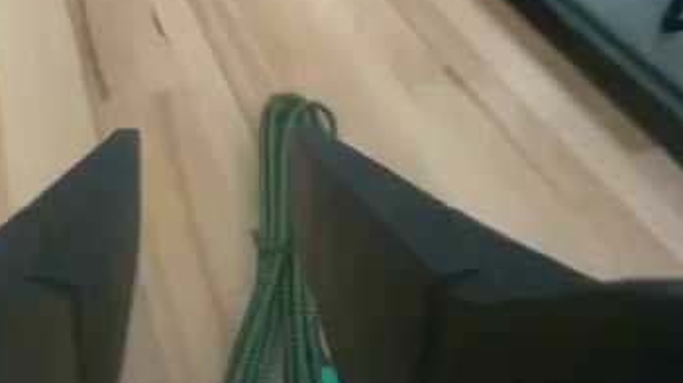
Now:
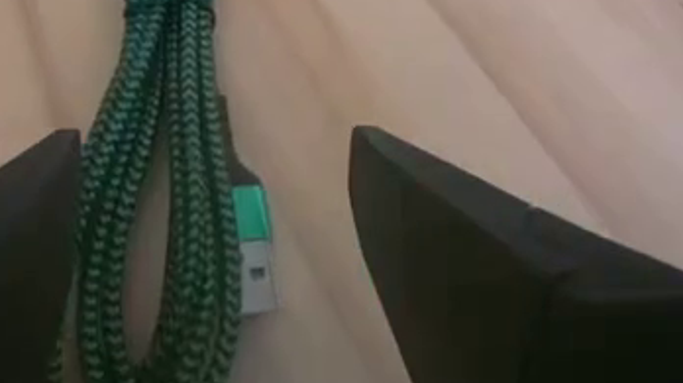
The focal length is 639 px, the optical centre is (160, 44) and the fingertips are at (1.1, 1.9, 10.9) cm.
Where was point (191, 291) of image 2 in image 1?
out of view
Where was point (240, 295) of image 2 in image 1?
out of view
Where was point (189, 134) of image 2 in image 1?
[297, 332]
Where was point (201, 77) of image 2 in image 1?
[303, 299]
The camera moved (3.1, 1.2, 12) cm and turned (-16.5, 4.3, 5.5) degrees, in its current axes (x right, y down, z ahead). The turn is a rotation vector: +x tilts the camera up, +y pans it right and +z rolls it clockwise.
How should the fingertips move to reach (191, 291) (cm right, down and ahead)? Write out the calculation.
Same point in image 1: out of view, so can't triangulate
Depth ≈ 11.0 cm
Right of the camera = (x - centre x) × depth / focal length = (191 - 160) × 11.0 / 639 = 0.5 cm
Down from the camera = (y - centre y) × depth / focal length = (291 - 44) × 11.0 / 639 = 4.3 cm
Offset = (right, down, depth) - fingertips = (0.5, 4.3, 11.0) - (1.1, 1.9, 10.9) = (-0.6, 2.4, 0.1) cm
Between the fingers? no
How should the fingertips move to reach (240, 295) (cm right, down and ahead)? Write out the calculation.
Same point in image 1: out of view, so can't triangulate
Depth ≈ 10.9 cm
Right of the camera = (x - centre x) × depth / focal length = (240 - 160) × 10.9 / 639 = 1.4 cm
Down from the camera = (y - centre y) × depth / focal length = (295 - 44) × 10.9 / 639 = 4.3 cm
Offset = (right, down, depth) - fingertips = (1.4, 4.3, 10.9) - (1.1, 1.9, 10.9) = (0.3, 2.4, 0.0) cm
Between the fingers? no
